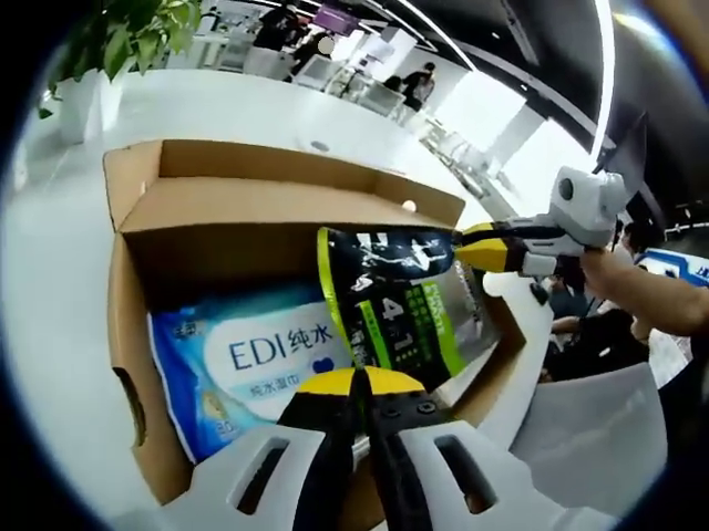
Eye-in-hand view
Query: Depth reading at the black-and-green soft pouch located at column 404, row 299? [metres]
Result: 0.153
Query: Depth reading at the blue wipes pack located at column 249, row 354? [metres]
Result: 0.126
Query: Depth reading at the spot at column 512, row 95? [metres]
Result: 3.253
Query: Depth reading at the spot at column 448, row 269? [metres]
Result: 0.187
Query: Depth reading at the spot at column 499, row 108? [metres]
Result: 3.574
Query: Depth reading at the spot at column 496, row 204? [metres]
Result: 2.036
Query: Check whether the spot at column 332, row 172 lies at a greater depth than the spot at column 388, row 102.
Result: No.
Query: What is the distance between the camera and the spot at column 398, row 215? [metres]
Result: 0.222
